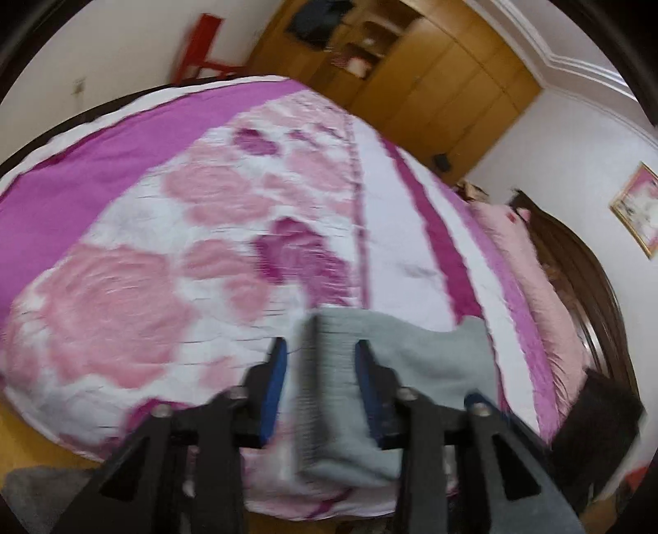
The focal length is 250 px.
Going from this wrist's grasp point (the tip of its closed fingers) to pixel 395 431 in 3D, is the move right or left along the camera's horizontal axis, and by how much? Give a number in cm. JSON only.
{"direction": "right", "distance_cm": 2.4}

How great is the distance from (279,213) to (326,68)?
3078 mm

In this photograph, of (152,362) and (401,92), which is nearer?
(152,362)

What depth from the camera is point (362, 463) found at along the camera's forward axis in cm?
13.9

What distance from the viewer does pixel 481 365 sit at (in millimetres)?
281

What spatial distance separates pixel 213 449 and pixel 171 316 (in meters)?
0.132

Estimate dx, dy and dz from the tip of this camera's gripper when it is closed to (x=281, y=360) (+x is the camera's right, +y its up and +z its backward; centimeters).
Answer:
(-1.6, 0.1, 2.7)

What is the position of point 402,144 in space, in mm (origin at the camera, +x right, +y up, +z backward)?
(963, 1555, -2466)

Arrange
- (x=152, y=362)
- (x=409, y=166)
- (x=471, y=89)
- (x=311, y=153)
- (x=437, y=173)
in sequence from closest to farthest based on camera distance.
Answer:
(x=152, y=362) < (x=311, y=153) < (x=409, y=166) < (x=471, y=89) < (x=437, y=173)

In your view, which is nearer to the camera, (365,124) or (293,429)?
(293,429)

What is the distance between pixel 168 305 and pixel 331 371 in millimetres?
132

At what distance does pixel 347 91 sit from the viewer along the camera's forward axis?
2186 mm

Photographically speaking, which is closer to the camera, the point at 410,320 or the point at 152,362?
the point at 152,362

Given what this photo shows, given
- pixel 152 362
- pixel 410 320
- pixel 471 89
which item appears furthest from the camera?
pixel 471 89

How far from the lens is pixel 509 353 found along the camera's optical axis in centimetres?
50.0

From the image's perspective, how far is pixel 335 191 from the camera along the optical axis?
16.32 inches

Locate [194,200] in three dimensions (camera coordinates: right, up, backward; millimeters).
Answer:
(-126, 82, -226)

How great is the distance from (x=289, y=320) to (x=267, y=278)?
0.043 m

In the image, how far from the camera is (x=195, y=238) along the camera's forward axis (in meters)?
0.203

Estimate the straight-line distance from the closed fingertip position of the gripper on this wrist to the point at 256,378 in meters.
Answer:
0.050

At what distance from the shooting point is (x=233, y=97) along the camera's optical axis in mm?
467

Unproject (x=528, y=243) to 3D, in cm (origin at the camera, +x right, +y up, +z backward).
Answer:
(152.7, 27.1, -134.8)

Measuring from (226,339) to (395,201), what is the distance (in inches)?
20.72

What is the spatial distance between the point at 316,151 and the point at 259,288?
0.383 metres

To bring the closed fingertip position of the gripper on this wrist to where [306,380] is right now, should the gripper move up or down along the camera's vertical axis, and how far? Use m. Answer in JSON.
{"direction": "down", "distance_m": 0.045}

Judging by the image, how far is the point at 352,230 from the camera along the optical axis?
0.366 meters

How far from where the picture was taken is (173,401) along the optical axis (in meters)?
0.121
